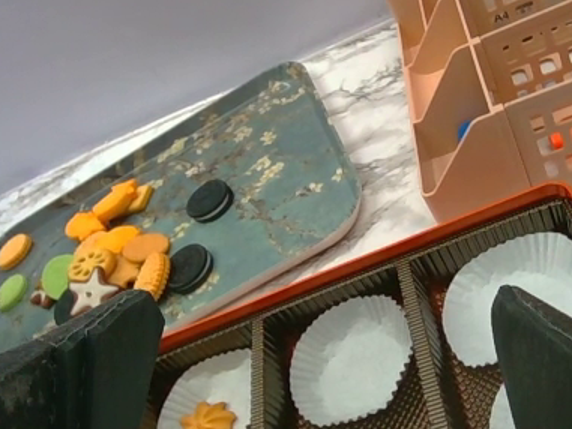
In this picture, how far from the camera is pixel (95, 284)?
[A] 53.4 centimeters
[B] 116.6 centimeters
A
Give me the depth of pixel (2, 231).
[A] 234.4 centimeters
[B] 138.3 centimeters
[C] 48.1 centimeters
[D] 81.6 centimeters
D
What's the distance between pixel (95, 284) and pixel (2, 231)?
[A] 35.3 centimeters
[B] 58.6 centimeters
A
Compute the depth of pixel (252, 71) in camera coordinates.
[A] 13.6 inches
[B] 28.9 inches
B
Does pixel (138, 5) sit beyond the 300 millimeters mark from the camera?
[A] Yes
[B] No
A
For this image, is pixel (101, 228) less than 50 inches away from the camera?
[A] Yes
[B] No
A
